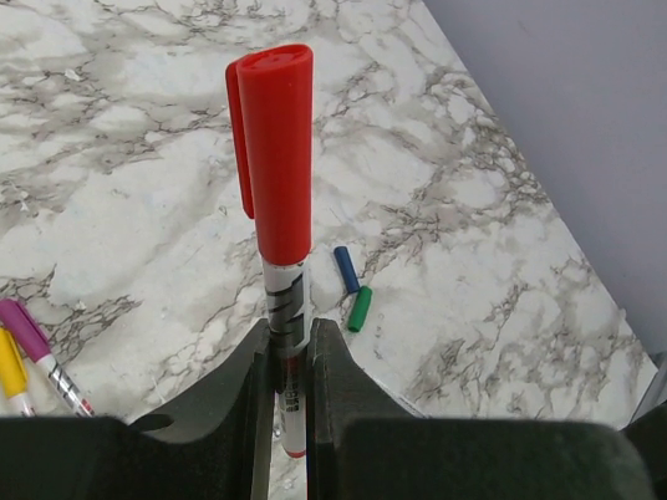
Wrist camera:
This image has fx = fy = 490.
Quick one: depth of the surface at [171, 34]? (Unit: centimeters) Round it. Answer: 43
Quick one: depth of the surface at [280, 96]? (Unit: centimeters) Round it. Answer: 7
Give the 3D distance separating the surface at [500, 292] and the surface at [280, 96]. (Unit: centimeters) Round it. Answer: 51
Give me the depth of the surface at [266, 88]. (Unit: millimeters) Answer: 72
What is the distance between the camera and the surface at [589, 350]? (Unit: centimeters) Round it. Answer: 59
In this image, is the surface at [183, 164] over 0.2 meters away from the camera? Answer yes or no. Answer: Yes
